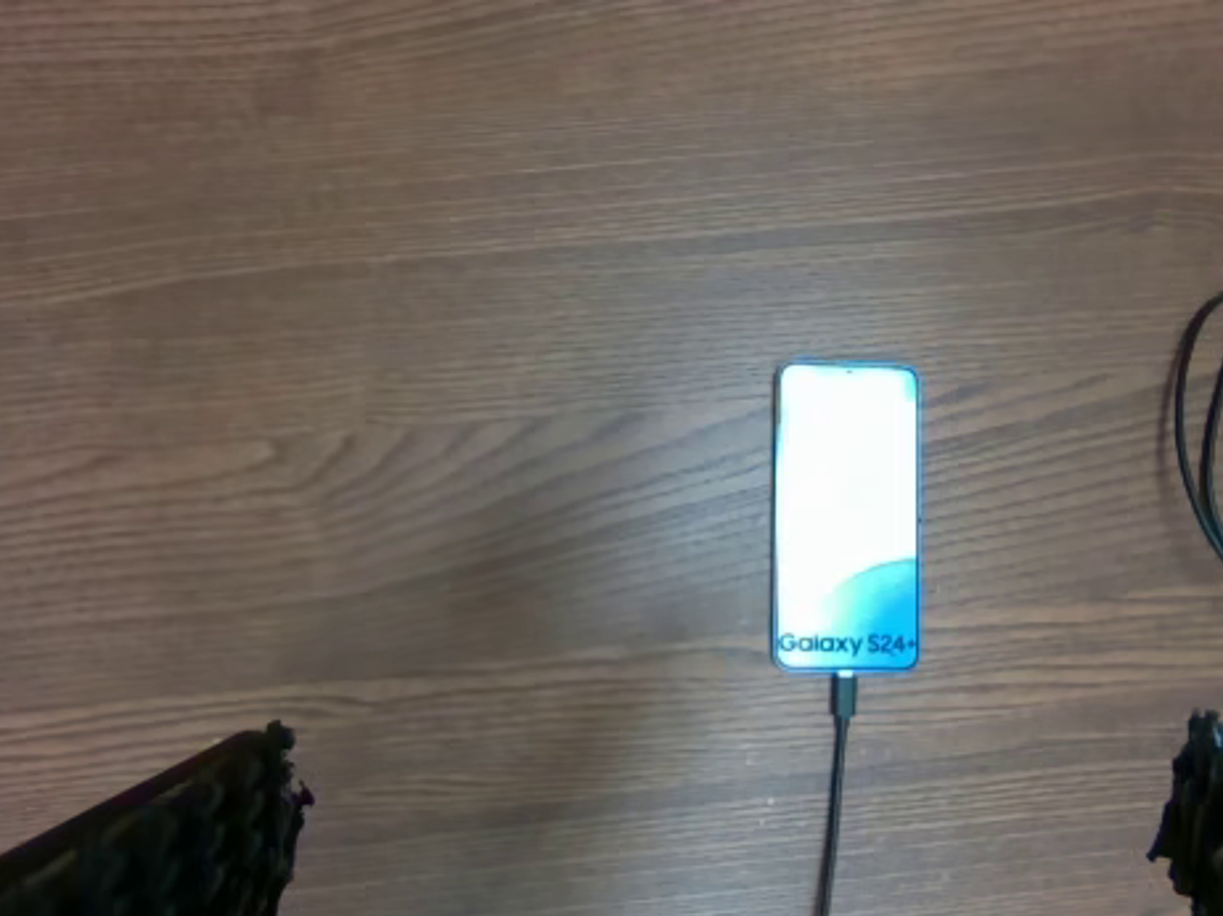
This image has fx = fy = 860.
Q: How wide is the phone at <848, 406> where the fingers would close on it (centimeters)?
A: 7.6 centimeters
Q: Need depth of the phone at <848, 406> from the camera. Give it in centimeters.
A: 44.9 centimeters
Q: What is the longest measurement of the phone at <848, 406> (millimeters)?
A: 158 millimeters
